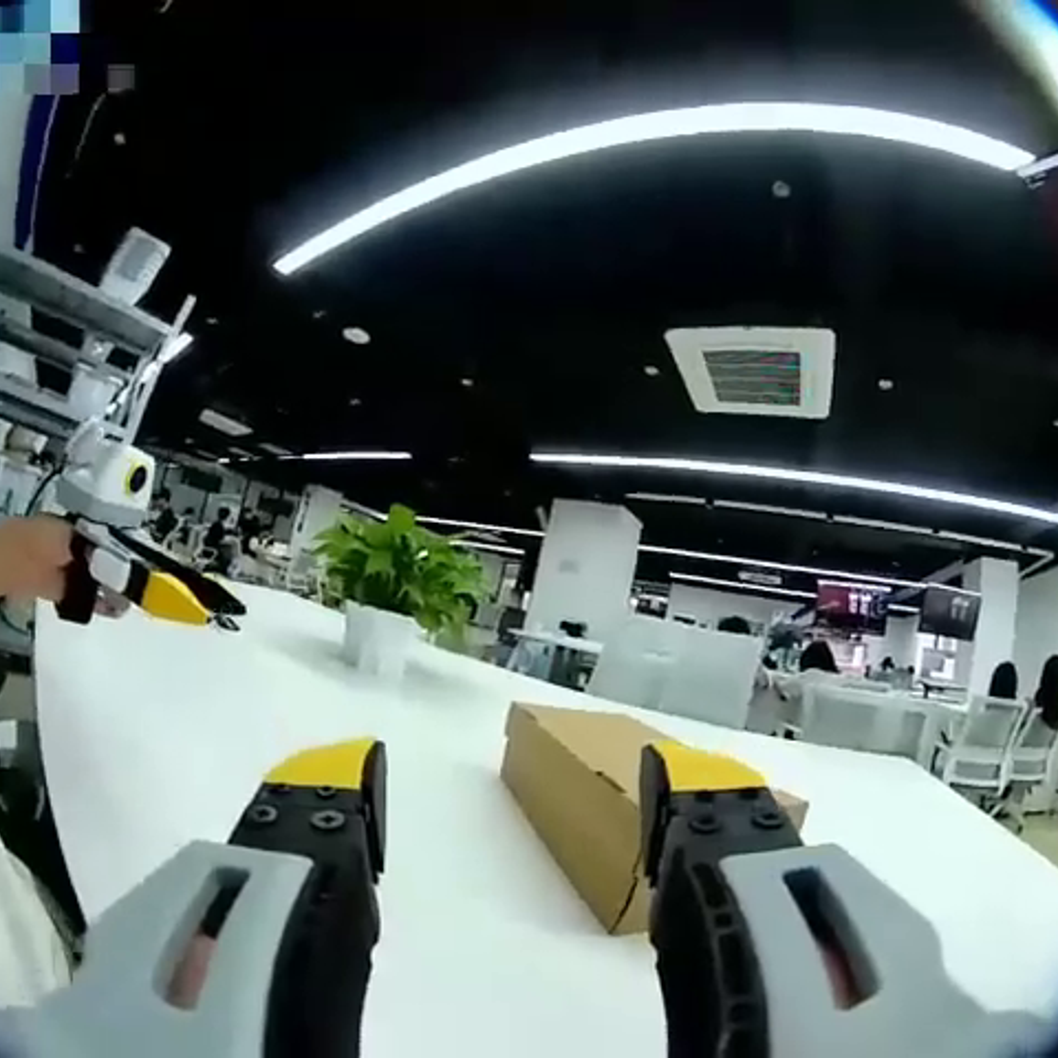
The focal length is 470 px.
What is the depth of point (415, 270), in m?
2.40
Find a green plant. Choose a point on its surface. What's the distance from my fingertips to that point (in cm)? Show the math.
Where the fingertips would meet: pixel (534, 728), depth ≈ 12.8 cm
Green plant: pixel (400, 567), depth ≈ 85.5 cm
Forward = object depth - fingertip depth = 85.5 - 12.8 = 72.7 cm
Right of the fingertips ≈ -19.0 cm
Down from the fingertips ≈ -0.1 cm
Total distance = sqrt(forward^2 + right^2 + down^2) = sqrt(72.7^2 + (-19.0)^2 + (-0.1)^2) = 75.1 cm
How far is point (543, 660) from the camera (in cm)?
430.2
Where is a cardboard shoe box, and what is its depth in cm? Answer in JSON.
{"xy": [571, 765], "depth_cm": 32.9}
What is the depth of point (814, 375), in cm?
204.2
